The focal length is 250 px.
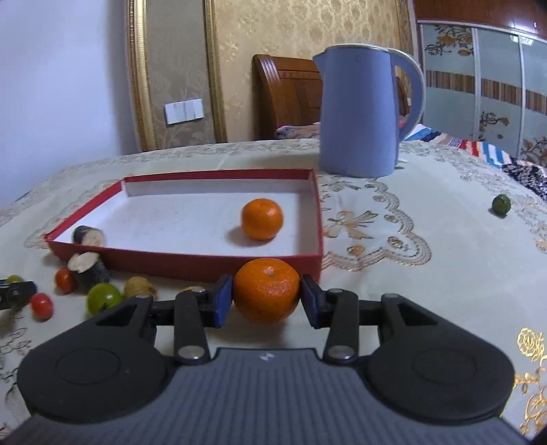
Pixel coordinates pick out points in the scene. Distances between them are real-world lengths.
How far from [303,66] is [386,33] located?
53.93 inches

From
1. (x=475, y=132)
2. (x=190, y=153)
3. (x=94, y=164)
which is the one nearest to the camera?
(x=190, y=153)

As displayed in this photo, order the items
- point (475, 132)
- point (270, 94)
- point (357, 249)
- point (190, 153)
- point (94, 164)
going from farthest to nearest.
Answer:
point (475, 132) > point (270, 94) > point (94, 164) > point (190, 153) > point (357, 249)

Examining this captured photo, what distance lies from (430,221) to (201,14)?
3.965 feet

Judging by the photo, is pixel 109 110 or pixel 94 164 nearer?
pixel 94 164

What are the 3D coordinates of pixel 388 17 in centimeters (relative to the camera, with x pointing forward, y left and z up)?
(172.1, -119.9, 198.3)

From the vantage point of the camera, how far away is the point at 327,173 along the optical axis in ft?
1.399

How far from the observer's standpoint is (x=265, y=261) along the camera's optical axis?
0.140 m

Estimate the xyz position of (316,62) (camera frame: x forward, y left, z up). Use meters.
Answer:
(0.399, -0.090, 0.284)

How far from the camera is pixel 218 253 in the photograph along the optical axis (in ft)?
0.807

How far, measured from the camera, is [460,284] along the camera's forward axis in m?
0.173

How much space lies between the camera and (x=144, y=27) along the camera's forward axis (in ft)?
2.424

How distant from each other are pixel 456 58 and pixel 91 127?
3719 mm

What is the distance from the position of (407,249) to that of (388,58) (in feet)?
1.068

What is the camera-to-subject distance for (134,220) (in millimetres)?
321

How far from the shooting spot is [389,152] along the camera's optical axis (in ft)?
1.320

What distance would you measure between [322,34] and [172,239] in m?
1.734

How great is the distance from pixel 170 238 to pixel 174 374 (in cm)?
24.5

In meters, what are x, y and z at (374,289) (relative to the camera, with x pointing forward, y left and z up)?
(0.187, -0.086, -0.057)

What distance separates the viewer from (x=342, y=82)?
36.6 cm

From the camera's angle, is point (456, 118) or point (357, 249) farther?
point (456, 118)

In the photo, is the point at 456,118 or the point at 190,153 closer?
the point at 190,153

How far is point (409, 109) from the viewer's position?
215.8 centimetres
